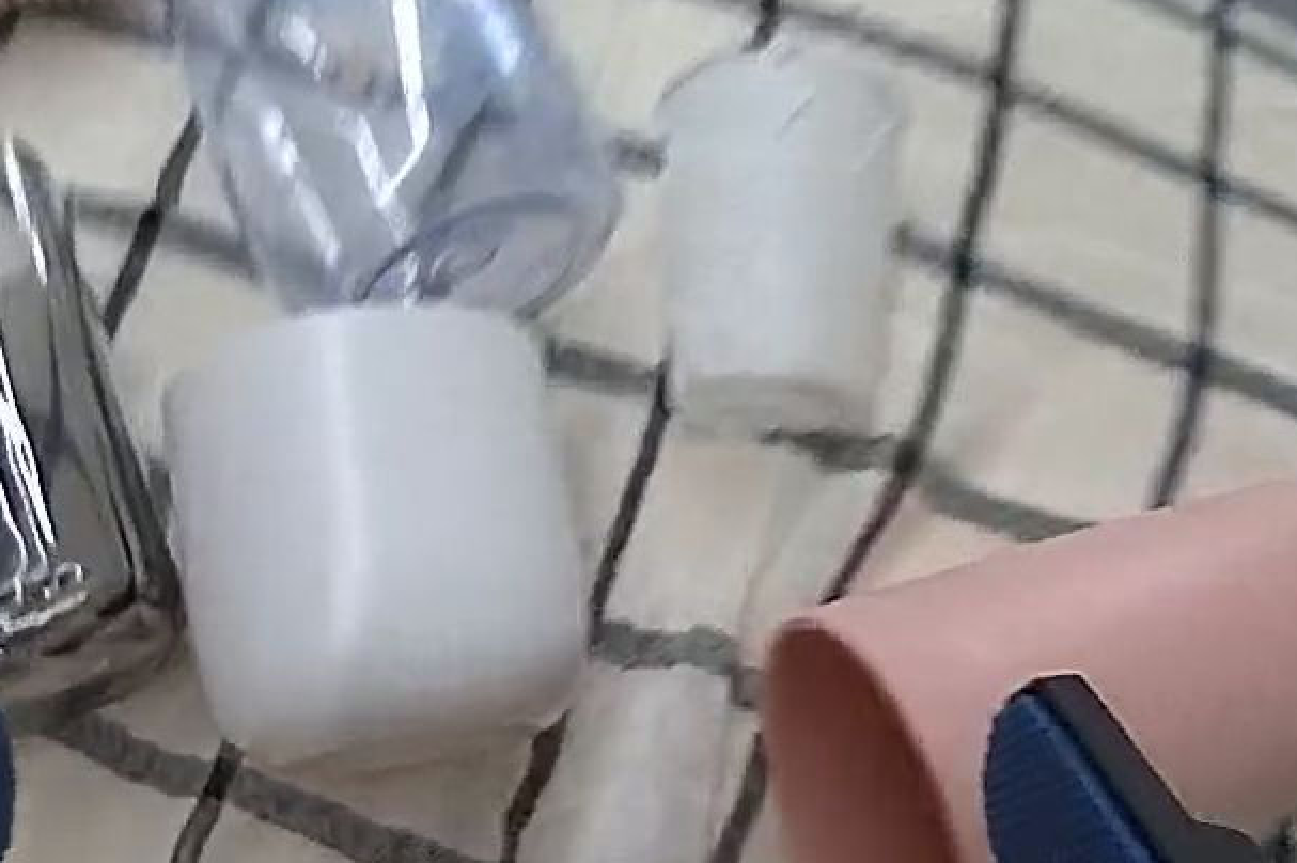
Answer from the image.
<question>I need the pink cup seen at (1240, 622) at the white cup seen at (362, 468). Do I move it left or right in the picture?</question>
<answer>Left</answer>
<question>For moving the pink cup seen at (1240, 622) to the white cup seen at (362, 468), state the direction in the image: up or down.</question>
<answer>Up</answer>
<question>Quick one: the white cup seen at (362, 468) wider than 100 millimetres? (Y/N)</question>
<answer>N</answer>
